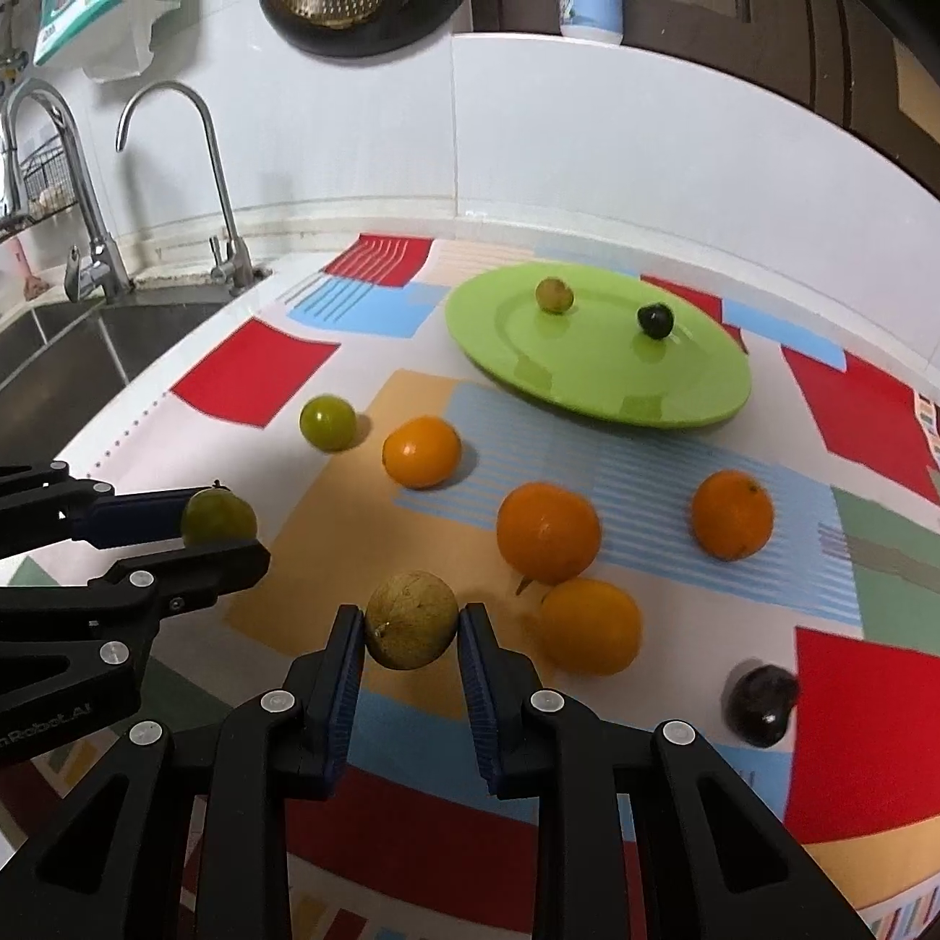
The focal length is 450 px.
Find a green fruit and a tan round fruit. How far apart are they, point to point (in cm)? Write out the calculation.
Green fruit: pixel (327, 421), depth ≈ 21.4 cm
Tan round fruit: pixel (412, 620), depth ≈ 10.9 cm
Difference in the image plane ≈ 7.9 cm
Depth difference = 21.4 - 10.9 = 10.5 cm
Total distance = sqrt(difference in the image plane^2 + depth difference^2) = sqrt(7.9^2 + 10.5^2) = 13.1 cm
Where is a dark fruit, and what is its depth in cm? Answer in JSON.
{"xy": [761, 706], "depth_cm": 10.5}
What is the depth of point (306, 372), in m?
0.28
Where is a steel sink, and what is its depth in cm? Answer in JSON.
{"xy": [43, 362], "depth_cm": 45.4}
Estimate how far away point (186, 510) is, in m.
0.14
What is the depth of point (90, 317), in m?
0.50
